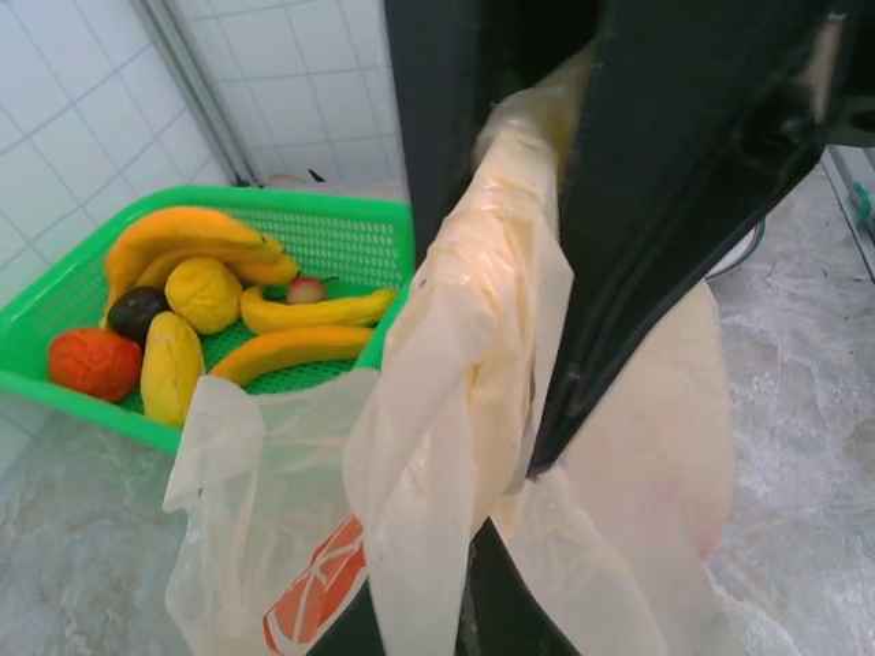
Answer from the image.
**Looking at the picture, would you say the green basket at (349, 233) is left or right of the lemon?**
right

**Would the robot find the lemon narrow enough for its fingers, which open to 18 centimetres?**
yep

